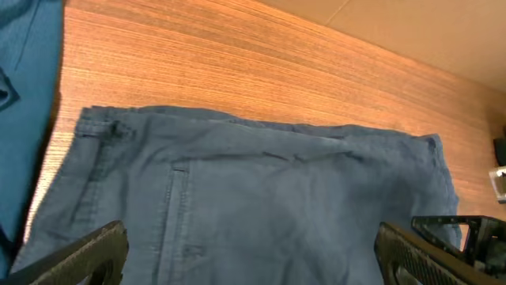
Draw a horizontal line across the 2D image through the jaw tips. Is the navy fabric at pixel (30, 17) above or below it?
above

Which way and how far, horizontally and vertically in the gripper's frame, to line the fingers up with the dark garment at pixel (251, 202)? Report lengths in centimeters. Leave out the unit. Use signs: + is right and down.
[-0.2, 10.6]

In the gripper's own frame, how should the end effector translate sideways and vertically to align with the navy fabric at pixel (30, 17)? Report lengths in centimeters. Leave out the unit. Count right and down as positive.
[-21.4, -7.3]

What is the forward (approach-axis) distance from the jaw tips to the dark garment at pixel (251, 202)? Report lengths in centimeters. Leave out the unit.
14.9

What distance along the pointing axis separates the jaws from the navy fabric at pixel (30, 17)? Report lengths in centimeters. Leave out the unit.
20.0

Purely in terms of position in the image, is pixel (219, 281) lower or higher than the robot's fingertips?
lower

